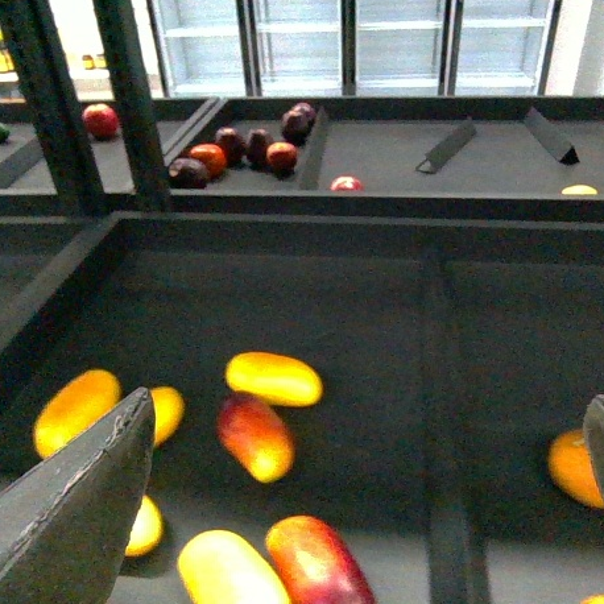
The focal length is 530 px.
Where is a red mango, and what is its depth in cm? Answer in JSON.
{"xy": [255, 434], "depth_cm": 54.0}
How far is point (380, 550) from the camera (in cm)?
48.3
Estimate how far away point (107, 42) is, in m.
0.81
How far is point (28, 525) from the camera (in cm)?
6.5
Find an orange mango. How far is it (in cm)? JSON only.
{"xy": [75, 410], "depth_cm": 58.3}
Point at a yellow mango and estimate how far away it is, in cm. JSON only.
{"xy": [273, 377], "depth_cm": 63.0}
